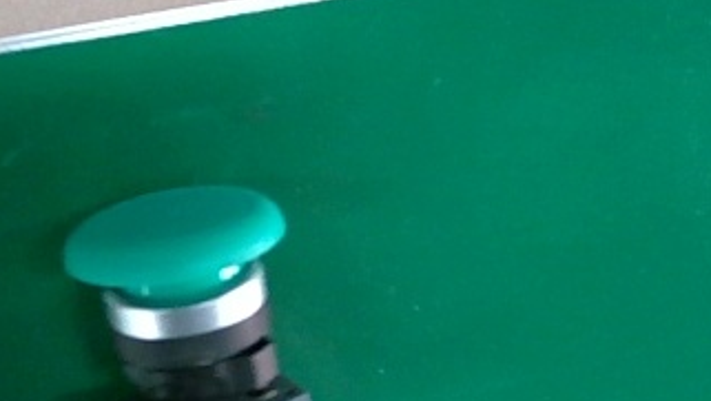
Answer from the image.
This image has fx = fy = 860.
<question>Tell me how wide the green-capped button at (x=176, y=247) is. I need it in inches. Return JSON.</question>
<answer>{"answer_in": 1.4}</answer>
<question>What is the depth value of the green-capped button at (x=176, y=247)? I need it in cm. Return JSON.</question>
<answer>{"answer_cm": 14.6}</answer>
